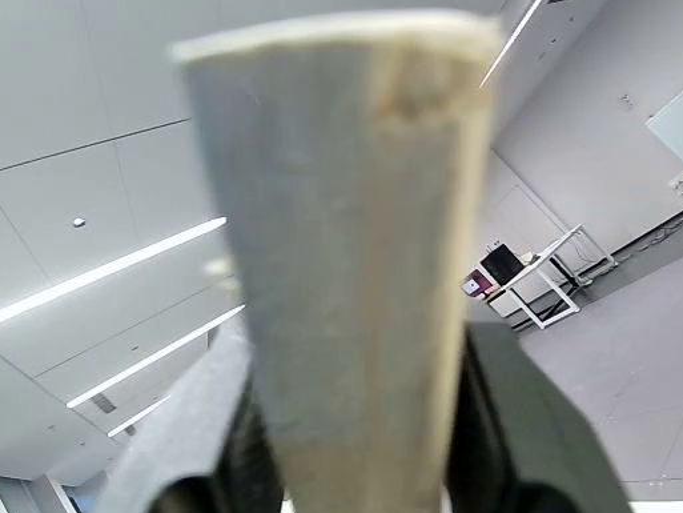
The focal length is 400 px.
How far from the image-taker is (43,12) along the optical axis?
1.52m

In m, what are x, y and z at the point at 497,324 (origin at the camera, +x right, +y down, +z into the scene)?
(0.028, 0.012, 0.070)

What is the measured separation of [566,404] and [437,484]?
0.080 feet

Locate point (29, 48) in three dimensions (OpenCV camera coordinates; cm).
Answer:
(-113.7, -76.0, 158.0)

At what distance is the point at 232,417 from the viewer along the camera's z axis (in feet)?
0.20

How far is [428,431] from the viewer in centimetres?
6.1

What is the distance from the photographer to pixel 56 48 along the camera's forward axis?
1.64 metres

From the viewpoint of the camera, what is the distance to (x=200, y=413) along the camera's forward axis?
0.06m

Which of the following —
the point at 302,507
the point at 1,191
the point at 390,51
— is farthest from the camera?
the point at 1,191

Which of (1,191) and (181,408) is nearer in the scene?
(181,408)

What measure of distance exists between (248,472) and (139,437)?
0.056 feet

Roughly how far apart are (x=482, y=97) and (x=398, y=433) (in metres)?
0.05

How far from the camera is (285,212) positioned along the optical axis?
0.172 ft

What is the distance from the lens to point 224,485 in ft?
0.19

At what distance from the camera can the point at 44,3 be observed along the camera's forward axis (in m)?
1.50

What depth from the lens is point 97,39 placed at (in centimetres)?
169.1

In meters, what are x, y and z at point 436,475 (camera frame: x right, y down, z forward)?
(0.015, 0.035, 0.064)

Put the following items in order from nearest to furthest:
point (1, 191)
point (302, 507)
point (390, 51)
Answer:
point (390, 51)
point (302, 507)
point (1, 191)

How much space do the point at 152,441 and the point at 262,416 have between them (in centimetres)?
1.6

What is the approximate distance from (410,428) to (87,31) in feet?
6.78

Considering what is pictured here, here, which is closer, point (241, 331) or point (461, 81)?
point (461, 81)
